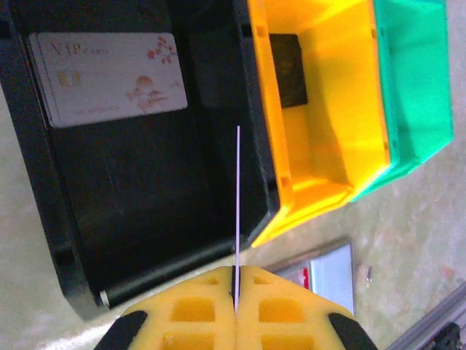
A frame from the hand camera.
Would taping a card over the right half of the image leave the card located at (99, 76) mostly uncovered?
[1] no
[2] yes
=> 2
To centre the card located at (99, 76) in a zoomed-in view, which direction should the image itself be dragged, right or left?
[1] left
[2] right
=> 2
